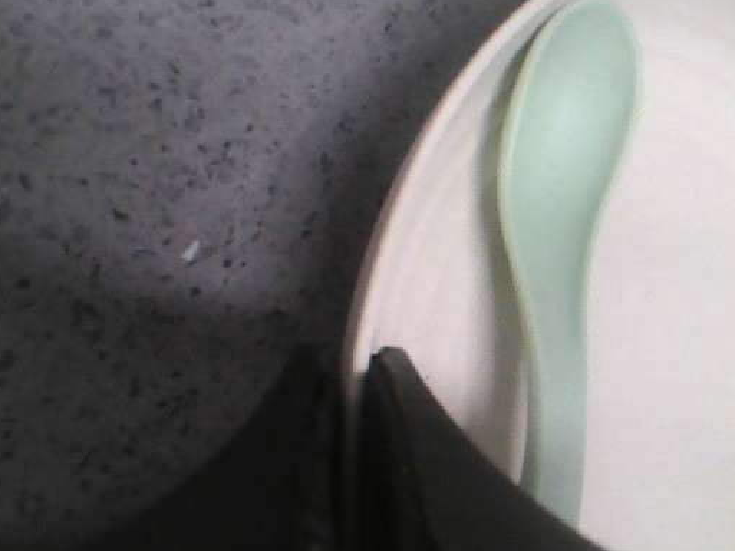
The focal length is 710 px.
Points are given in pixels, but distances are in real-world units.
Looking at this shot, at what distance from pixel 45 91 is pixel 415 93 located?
0.08m

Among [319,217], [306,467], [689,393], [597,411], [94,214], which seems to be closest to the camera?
[306,467]

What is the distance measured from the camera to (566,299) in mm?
166

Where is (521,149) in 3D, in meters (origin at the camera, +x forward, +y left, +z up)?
(0.151, -0.033, 0.027)

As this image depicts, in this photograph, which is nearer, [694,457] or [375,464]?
[375,464]

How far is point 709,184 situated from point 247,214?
0.445 ft

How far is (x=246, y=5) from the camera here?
137 mm

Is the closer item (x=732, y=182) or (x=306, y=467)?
(x=306, y=467)

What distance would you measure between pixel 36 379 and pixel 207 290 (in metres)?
0.03

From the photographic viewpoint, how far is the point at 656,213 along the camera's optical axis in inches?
7.40

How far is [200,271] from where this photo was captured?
0.13 meters

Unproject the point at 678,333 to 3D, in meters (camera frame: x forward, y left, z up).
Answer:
(0.193, -0.083, -0.015)

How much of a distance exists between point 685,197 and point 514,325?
0.07 m

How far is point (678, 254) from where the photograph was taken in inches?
7.59

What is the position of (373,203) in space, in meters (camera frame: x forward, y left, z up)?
(0.151, -0.001, 0.016)

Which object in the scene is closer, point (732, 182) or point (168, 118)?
point (168, 118)

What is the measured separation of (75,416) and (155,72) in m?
0.06

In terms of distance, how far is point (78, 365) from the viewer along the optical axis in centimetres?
11.7

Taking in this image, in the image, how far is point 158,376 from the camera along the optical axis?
124mm

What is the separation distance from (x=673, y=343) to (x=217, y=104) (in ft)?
0.44

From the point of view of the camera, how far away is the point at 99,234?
0.393 feet

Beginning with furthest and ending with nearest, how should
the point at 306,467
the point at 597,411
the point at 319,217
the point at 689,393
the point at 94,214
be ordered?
1. the point at 689,393
2. the point at 597,411
3. the point at 319,217
4. the point at 94,214
5. the point at 306,467

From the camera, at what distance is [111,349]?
120 millimetres
